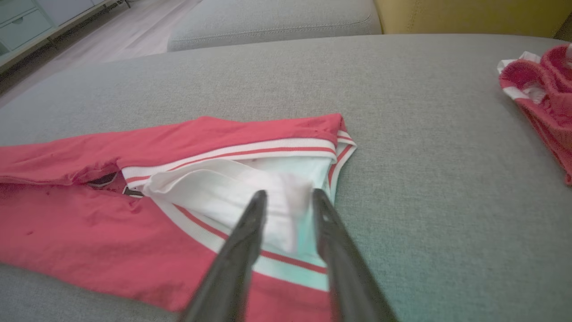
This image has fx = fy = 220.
How far away does the garment near [134, 232] sit from the point where this was shot? Answer: 0.161 meters
What distance is pixel [270, 117] from the camera at? Answer: 0.222 meters
Depth comparison between pixel [236, 90] and pixel [107, 43]: which is farther? Answer: Pixel [107, 43]
Let me know the depth of pixel [384, 276]. Answer: 0.136 meters
camera to pixel [293, 158] distance pls Answer: 0.176 meters
